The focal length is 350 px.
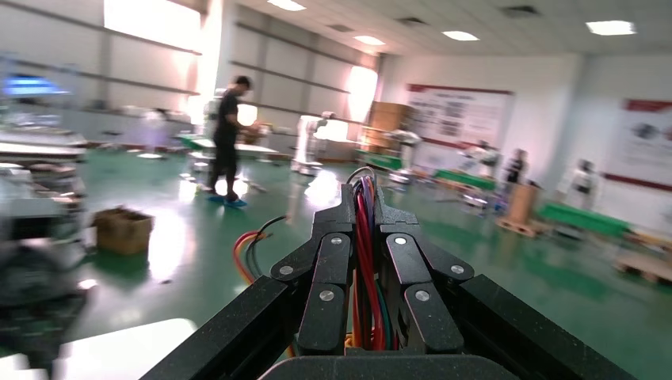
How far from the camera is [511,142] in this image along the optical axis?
25.739 ft

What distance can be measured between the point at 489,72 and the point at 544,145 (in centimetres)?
216.1

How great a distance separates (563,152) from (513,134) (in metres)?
1.09

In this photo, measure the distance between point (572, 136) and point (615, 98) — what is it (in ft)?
3.15

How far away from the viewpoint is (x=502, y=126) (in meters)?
7.97

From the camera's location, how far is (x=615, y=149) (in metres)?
6.61

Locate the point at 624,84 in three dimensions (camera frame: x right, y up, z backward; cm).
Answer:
(545.5, 209.0, -652.0)

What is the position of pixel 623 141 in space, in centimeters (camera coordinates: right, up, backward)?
(543.7, 100.4, -653.3)

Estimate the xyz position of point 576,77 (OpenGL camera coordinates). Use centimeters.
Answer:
(487.4, 239.3, -701.1)

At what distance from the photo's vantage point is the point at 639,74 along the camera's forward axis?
6.38m

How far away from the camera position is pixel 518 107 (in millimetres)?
7752

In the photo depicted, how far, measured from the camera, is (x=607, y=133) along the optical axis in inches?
263.64

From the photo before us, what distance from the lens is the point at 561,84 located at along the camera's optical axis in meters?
7.20

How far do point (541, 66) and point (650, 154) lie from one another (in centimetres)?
269.3

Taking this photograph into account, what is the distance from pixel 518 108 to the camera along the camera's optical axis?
7.75 m

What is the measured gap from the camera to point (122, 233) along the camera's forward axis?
8.928ft
